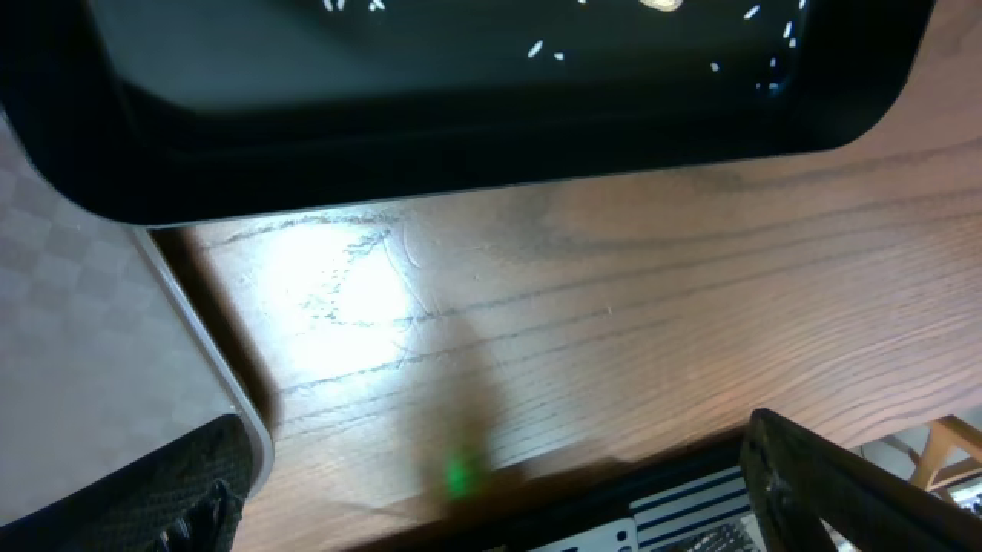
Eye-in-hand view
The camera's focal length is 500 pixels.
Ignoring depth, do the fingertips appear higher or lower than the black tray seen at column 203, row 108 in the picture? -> lower
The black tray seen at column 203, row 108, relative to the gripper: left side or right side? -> left
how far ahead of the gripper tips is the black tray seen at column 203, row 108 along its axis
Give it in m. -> about 0.103 meters
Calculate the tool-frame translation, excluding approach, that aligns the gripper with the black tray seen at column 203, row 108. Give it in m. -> left 0.096 meters; up 0.053 meters
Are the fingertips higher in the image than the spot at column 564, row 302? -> no
